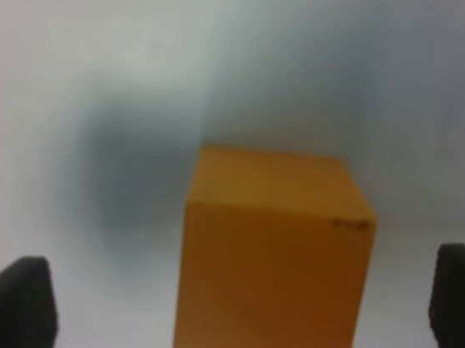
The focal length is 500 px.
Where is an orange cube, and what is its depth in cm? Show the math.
Location: (280, 226)
Edge pixels: (182, 245), (368, 262)
Size in the image = √((368 − 182)² + (262 − 245)²) = 187 px
Physical size ≈ 4.0 cm
Depth = focal length × physical size ÷ size in the image = 500 × 4.0 ÷ 187 = 10.7 cm
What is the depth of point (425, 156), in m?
0.141
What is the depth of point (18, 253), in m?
0.155
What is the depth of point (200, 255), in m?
0.111
